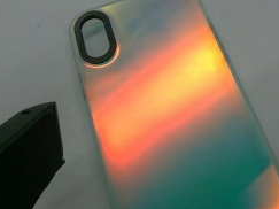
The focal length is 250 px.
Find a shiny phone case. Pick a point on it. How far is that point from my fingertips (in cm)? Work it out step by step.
Where the fingertips would meet: at (183, 108), depth: about 11.4 cm
Shiny phone case: at (171, 121), depth: about 12.8 cm
Ahead = object depth - fingertip depth = 12.8 - 11.4 = 1.4 cm
Right of the fingertips: about -0.5 cm
Down from the fingertips: about 0.7 cm
Total distance = sqrt(ahead^2 + right^2 + down^2) = sqrt(1.4^2 + (-0.5)^2 + 0.7^2) = 1.6 cm
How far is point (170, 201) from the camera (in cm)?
11.5
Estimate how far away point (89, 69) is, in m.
0.137
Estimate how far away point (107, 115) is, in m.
0.129
